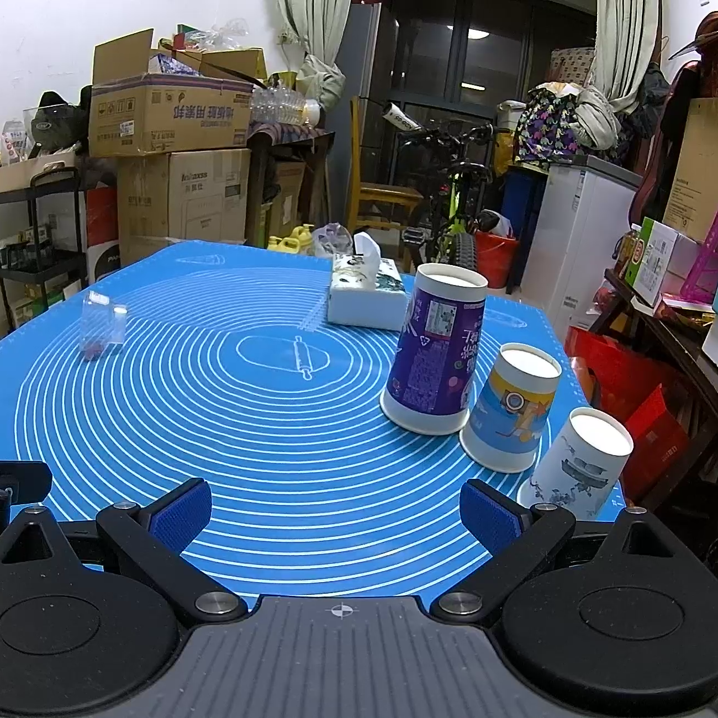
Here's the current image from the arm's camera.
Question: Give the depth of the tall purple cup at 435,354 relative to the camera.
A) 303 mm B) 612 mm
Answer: A)

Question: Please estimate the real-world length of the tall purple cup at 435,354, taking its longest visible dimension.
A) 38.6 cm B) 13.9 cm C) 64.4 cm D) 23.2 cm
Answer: B)

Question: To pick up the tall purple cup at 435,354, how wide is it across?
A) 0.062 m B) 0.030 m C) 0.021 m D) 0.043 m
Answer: A)

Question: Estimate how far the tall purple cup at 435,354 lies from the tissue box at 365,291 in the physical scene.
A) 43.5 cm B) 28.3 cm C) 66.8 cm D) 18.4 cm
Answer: D)

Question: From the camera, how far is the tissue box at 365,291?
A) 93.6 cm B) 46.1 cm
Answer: B)

